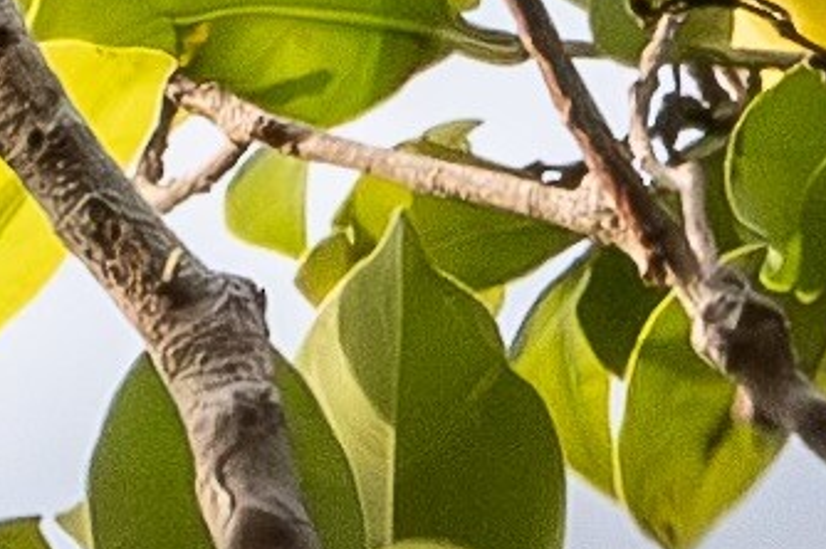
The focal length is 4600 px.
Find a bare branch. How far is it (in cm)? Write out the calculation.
Pixel: (404, 166)
Endpoints: (171, 97), (621, 226)
Span in pixels = √((621 − 171)² + (226 − 97)²) = 468 px
Physical span ≈ 3.9 cm
Distance from the camera = focal length × physical span / span in pixels = 4600 × 3.9 / 468 = 38.3 cm
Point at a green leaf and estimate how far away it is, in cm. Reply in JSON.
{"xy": [441, 431], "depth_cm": 38.1}
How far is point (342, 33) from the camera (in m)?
0.408
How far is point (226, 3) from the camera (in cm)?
39.8
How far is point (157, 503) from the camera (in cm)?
36.9
